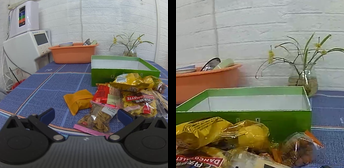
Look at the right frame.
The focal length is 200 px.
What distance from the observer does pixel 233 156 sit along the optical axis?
24.3 centimetres

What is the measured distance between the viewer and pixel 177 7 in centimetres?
90.2

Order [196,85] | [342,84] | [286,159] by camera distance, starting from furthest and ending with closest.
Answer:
[342,84] > [196,85] > [286,159]

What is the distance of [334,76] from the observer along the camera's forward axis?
78.5 centimetres

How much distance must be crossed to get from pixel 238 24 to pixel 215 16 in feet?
0.390

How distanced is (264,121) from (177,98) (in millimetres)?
463

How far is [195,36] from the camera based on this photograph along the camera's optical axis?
2.983ft

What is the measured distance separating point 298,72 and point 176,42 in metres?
0.635

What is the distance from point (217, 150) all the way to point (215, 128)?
36 mm

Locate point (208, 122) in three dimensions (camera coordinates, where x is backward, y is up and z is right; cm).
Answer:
(-27.2, -5.4, -7.4)

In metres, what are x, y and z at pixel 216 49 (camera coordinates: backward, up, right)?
(-0.894, 0.164, -0.198)

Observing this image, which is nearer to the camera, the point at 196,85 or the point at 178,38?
the point at 196,85

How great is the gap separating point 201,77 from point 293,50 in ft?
1.280

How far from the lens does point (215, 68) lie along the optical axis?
651mm

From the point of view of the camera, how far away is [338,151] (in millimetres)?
318

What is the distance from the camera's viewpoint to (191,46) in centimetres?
92.4

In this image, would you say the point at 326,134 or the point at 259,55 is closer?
the point at 326,134

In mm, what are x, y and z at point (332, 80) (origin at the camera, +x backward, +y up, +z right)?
(-789, 22, 301)

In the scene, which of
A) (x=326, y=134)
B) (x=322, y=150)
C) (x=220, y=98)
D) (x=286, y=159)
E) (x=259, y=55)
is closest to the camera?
(x=286, y=159)

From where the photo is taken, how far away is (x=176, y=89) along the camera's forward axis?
0.671 meters

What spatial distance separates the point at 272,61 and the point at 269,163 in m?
0.541

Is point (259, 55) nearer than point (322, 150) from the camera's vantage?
No

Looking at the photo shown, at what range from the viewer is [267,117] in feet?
1.129
